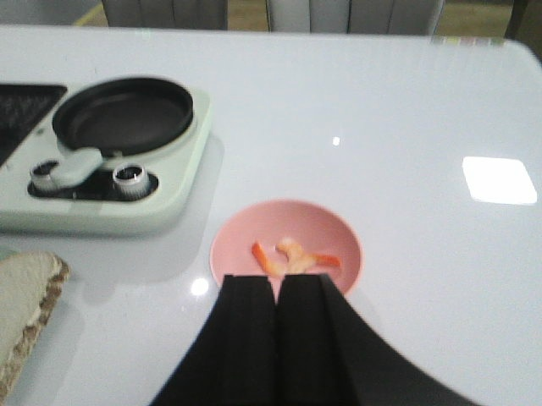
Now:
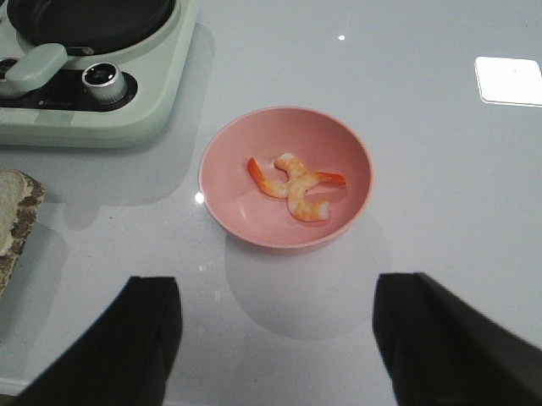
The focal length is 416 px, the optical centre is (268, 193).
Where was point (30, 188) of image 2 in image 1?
[59, 266]
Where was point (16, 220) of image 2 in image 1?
[45, 294]
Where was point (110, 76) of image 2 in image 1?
[135, 174]
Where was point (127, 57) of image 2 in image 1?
[151, 160]
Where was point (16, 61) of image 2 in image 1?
[57, 162]
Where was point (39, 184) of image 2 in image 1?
[66, 264]
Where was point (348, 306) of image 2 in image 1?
hidden
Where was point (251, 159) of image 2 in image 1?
[256, 243]
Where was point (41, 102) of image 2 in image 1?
[74, 195]
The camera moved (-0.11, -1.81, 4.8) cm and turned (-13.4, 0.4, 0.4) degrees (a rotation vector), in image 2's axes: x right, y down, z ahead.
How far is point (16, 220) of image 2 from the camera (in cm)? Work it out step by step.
In image 1: (45, 294)
Lens distortion: small
With the camera's turn undone = (45, 294) rotated by (13.4, -0.4, -0.4) degrees = (48, 196)
Disparity in x = 48 - 16 = 32 px
Pixels from centre = 48 - 268 = -220 px
Depth = (focal length * move right - pixels from centre * move ahead) / disparity = (416 * (-0.11) - (-220) * 4.8) / 32 = (-45.76 - (-1056)) / 32 = 1010.24 / 32 = 31.6 cm
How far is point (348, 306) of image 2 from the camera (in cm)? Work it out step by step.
In image 1: hidden, so can't triangulate
Estimated depth ≈ 32.1 cm
